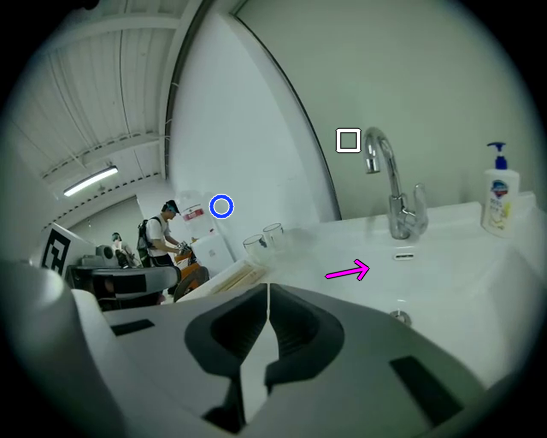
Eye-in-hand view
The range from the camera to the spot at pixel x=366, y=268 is 11.0 inches.
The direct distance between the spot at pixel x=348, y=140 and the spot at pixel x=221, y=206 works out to 37.3 inches.
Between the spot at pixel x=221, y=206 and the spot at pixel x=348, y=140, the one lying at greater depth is the spot at pixel x=221, y=206.
